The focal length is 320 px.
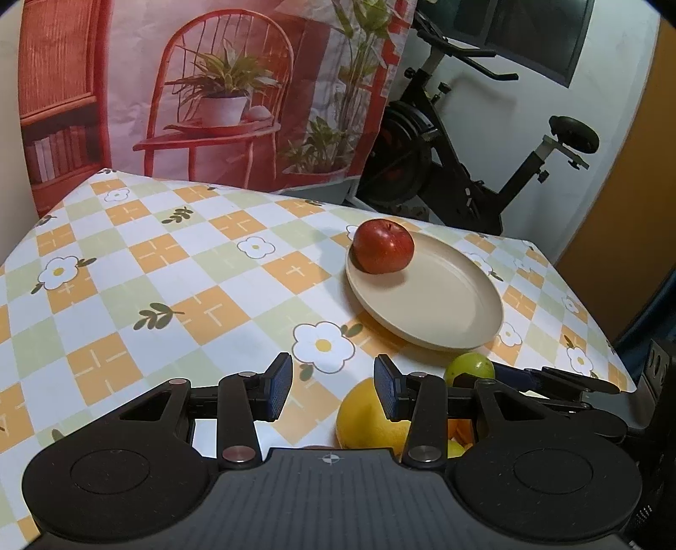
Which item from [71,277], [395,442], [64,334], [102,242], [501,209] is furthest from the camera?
[501,209]

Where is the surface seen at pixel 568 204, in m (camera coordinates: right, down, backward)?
(1.050, -0.363, -1.081)

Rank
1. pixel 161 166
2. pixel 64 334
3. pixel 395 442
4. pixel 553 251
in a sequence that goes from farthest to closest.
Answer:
pixel 553 251, pixel 161 166, pixel 64 334, pixel 395 442

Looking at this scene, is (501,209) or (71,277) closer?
(71,277)

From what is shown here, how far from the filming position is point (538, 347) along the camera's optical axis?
33.6cm

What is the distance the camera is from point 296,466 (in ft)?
0.19

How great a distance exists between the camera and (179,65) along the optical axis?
0.54 meters

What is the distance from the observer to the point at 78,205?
1.107 feet

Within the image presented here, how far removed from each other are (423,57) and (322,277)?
127.7 centimetres

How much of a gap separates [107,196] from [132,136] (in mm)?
324

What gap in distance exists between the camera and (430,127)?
3.733 ft

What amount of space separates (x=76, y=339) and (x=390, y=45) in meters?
1.27

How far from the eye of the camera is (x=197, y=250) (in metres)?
0.33

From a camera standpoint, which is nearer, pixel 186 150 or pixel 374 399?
pixel 374 399

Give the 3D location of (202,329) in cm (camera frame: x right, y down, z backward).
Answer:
(-11.1, 3.7, -25.6)

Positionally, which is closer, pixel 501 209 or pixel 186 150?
pixel 186 150

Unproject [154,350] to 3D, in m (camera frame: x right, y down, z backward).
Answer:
(-0.145, 0.053, -0.227)

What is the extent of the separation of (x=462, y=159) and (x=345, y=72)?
0.74m

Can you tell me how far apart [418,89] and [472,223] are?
0.61m

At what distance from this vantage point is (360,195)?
1.50m

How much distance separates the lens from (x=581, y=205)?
40.76 inches

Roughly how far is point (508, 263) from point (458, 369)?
332 mm

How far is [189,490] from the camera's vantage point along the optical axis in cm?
4.6
